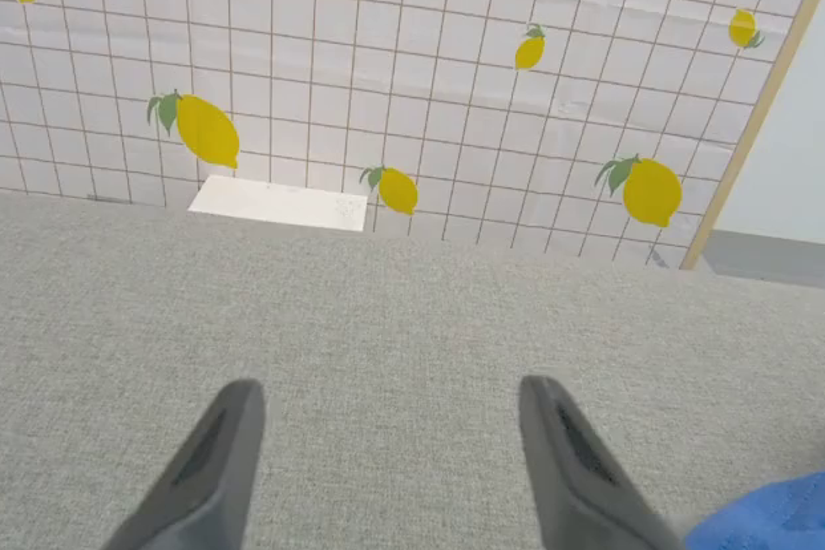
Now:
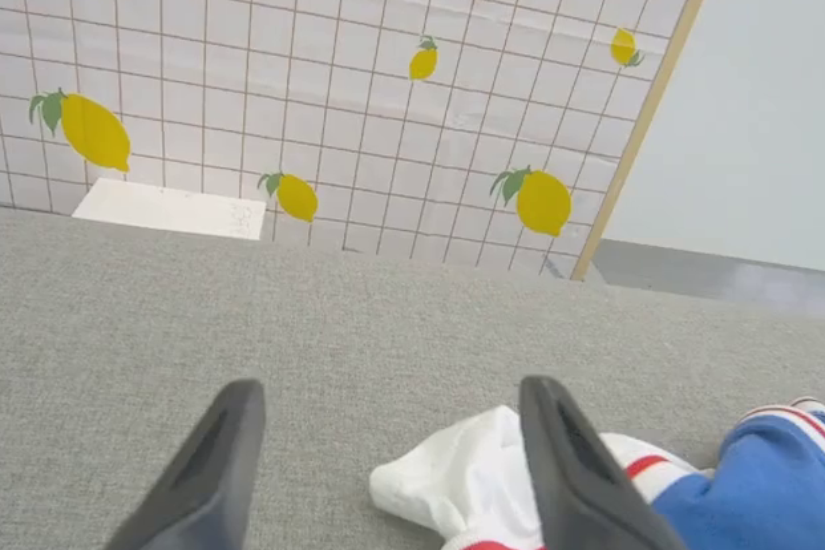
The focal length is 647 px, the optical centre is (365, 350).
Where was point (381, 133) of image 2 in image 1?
[485, 124]
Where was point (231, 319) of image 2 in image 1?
[373, 310]
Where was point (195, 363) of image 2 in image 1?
[345, 351]
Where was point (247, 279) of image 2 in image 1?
[382, 271]
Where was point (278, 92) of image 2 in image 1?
[383, 86]
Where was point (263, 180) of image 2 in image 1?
[365, 174]
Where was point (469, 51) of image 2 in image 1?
[578, 37]
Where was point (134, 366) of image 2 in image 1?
[290, 353]
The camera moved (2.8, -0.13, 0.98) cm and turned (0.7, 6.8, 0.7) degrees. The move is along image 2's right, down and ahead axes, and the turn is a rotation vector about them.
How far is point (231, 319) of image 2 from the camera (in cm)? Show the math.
In image 1: (373, 310)
Lens distortion: small
Without the rotation = (373, 310) rotated by (-0.7, -6.8, -0.7) degrees = (296, 318)
Disparity in x = 296 - 231 = 65 px
Pixels from centre = 296 - 365 = -69 px
Depth = (focal length * move right - pixels from centre * move ahead) / disparity = (647 * 2.8 - (-69) * 0.98) / 65 = (1811.6 - (-67.62)) / 65 = 1879.22 / 65 = 28.9 cm
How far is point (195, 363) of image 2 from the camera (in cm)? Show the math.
In image 1: (345, 351)
Lens distortion: small
Without the rotation = (345, 351) rotated by (-0.7, -6.8, -0.7) degrees = (268, 360)
Disparity in x = 268 - 195 = 73 px
Pixels from centre = 268 - 365 = -97 px
Depth = (focal length * move right - pixels from centre * move ahead) / disparity = (647 * 2.8 - (-97) * 0.98) / 73 = (1811.6 - (-95.06)) / 73 = 1906.66 / 73 = 26.1 cm
